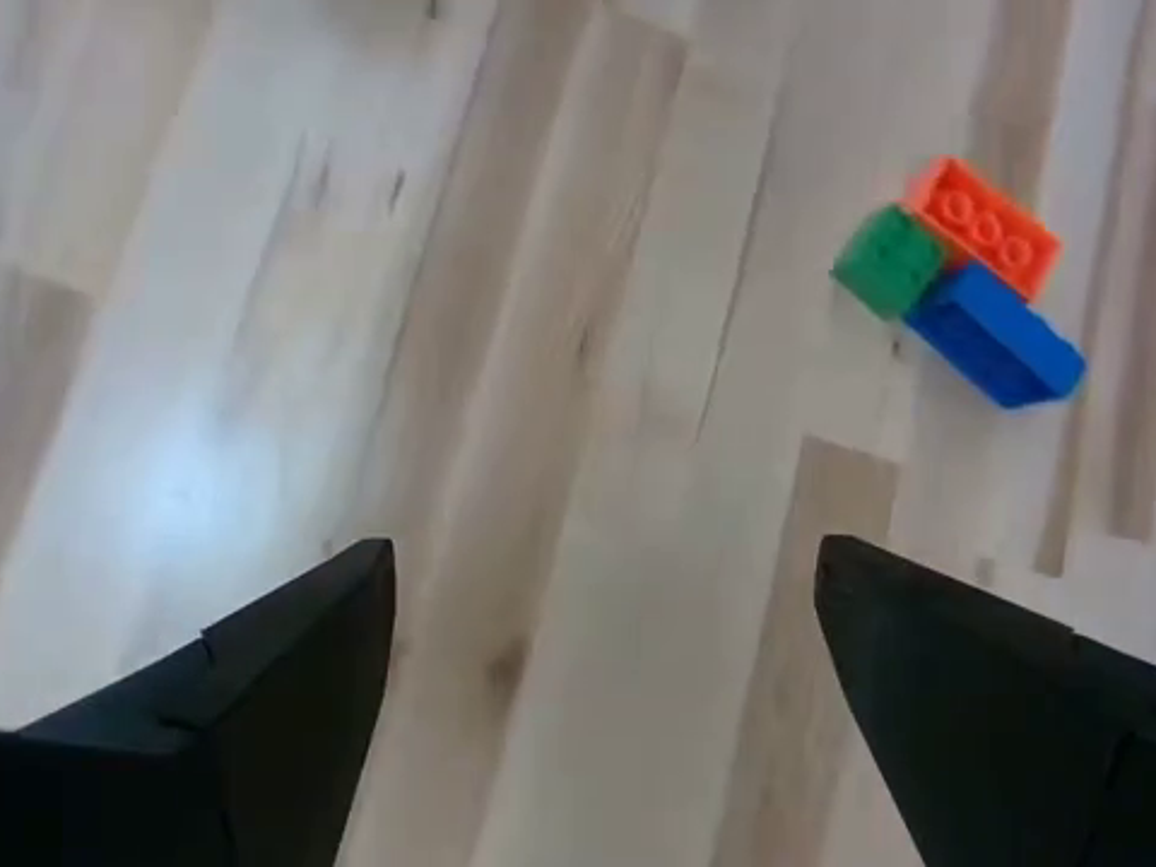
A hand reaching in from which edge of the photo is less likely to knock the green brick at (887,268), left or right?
Left
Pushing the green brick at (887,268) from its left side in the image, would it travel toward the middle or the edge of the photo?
The edge
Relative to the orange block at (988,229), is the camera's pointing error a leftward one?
Yes
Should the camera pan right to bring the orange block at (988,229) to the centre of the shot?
Yes
